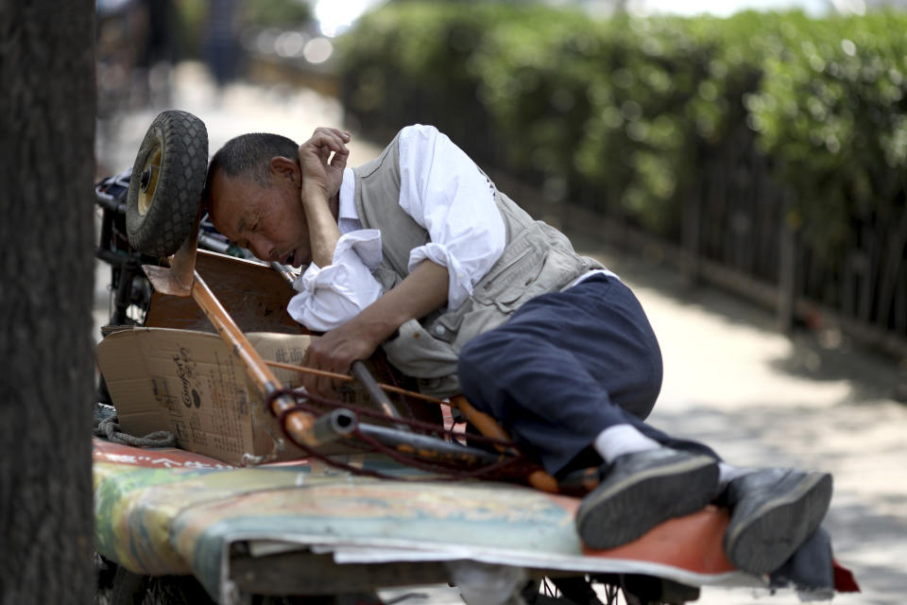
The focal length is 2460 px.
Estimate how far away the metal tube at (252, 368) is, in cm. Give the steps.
Edge pixels: (191, 286), (319, 445)
Actual size ≈ 45.2 cm
Size in the image = sqrt((319 - 191)^2 + (445 - 286)^2) = 204 px
Depth = focal length * actual size / size in the image = 2460 * 45.2 / 204 = 545.1 cm
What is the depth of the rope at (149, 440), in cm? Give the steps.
Edge pixels: (95, 423), (175, 447)
Actual size ≈ 21.2 cm
Size in the image = sqrt((175 - 95)^2 + (447 - 423)^2) = 84 px
Depth = focal length * actual size / size in the image = 2460 * 21.2 / 84 = 620.9 cm
